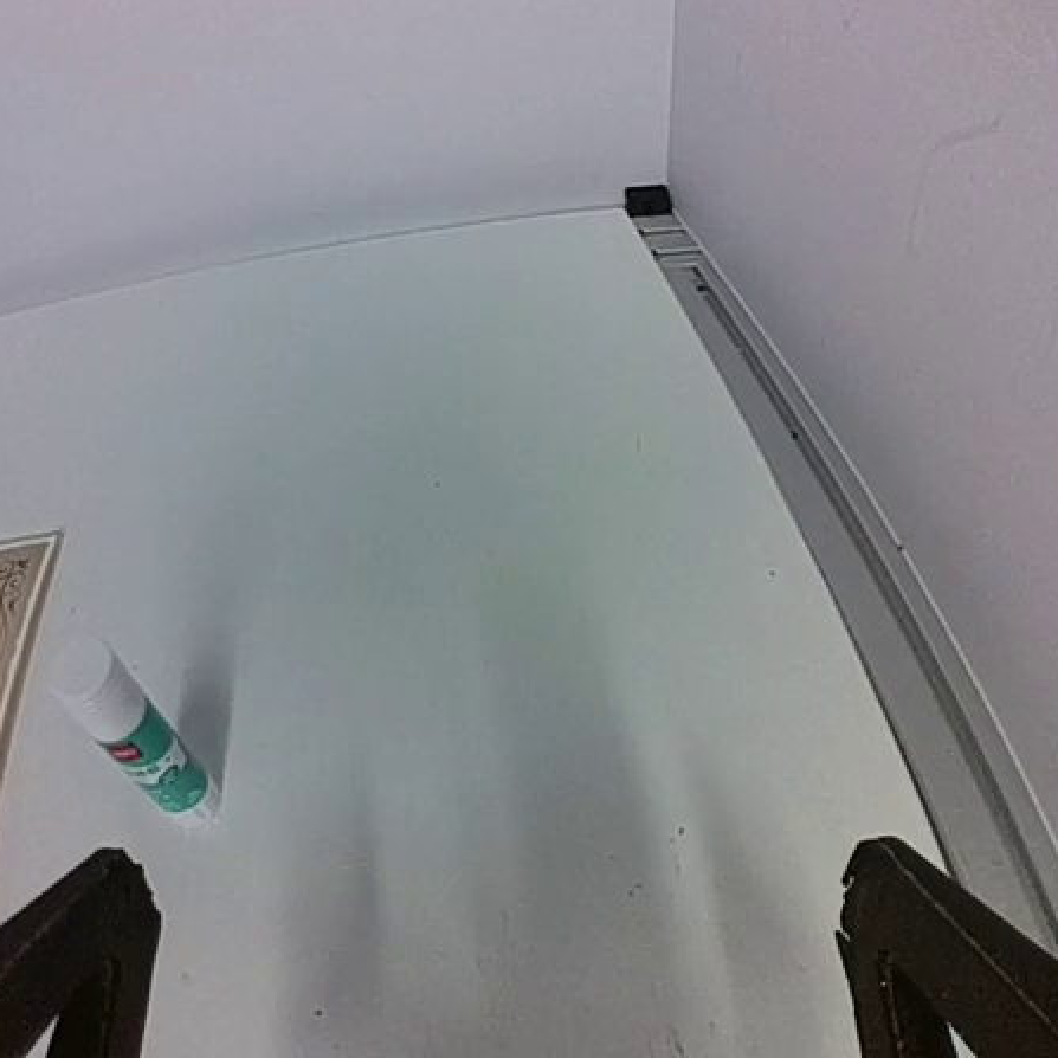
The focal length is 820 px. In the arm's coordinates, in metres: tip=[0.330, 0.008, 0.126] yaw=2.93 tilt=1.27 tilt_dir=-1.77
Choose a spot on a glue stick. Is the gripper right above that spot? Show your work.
Glue stick: at (95, 685)
Going straight down, the gripper lands at: (531, 1040)
Error right in the image ≈ -0.103 m
Error up in the image ≈ 0.068 m
Image right, in the arm's axes = (cos(yaw), sin(yaw)) = (cos(2.93), sin(2.93)) = (-0.978, 0.210)
Image up, in the arm's axes = (-sin(yaw), cos(yaw)) = (-0.210, -0.978)
Move = error right × image right + error up × image up = -0.103 × (-0.978, 0.210) + 0.068 × (-0.210, -0.978) = (0.086, -0.088) m
Goal = tip + move = (0.330, 0.008) + (0.086, -0.088) = (0.416, -0.080) m
Length of the move = √(0.086² + (-0.088)²) = 0.123 m
Lined up (within 0.02 m)? 0.123 ≥ 0.02, so no
